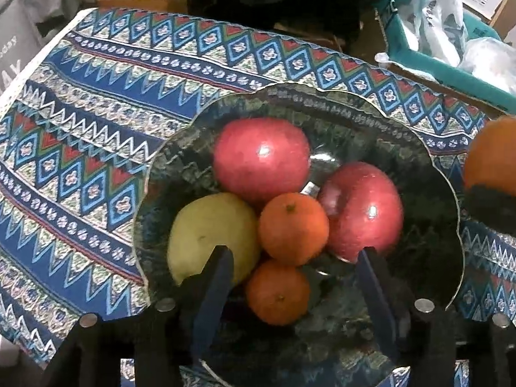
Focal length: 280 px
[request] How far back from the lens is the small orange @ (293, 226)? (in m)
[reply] 0.170m
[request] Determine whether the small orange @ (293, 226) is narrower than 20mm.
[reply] no
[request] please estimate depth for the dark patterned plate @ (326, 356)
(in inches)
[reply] 7.2in
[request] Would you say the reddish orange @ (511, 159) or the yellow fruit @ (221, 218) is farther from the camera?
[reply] the yellow fruit
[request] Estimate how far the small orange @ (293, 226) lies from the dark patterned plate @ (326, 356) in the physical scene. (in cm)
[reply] 11.2cm
